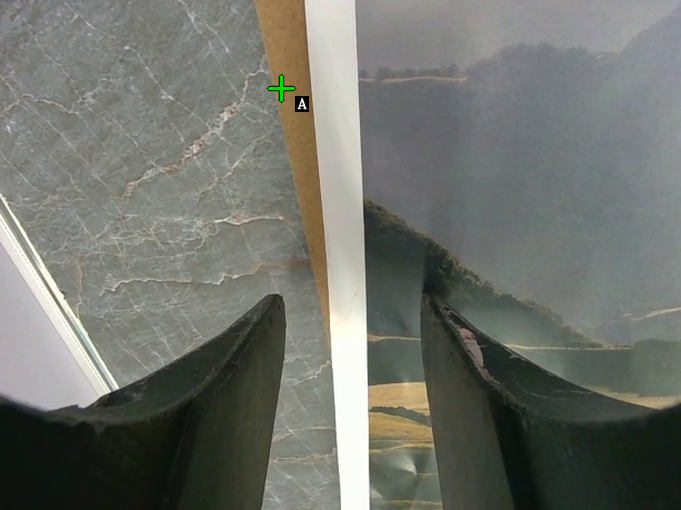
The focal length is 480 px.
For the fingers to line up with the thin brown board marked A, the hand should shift 1.8 cm left.
